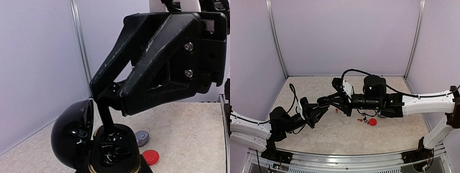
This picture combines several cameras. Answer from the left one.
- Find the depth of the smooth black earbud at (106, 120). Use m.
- Close to 0.094 m.
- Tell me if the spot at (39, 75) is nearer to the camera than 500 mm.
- No
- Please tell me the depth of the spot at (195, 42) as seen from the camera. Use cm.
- That's 10.4 cm.
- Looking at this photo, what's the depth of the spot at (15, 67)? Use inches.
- Looks like 23.5 in.
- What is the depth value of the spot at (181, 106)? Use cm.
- The depth is 65.7 cm.
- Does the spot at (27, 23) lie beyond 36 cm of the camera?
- Yes
